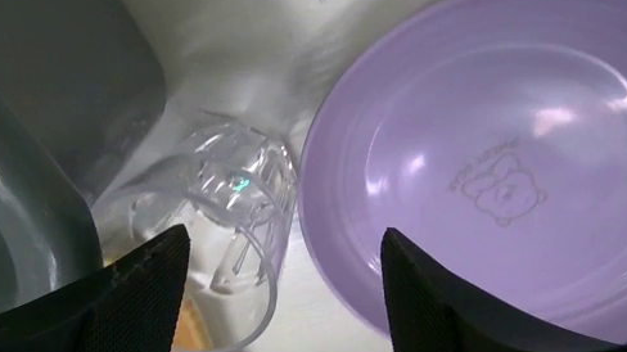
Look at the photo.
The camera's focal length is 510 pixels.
Quick one: the cup relative to the gripper fingertips, in cm, axes x right, y up, z backward?
(-4.1, -0.5, -14.0)
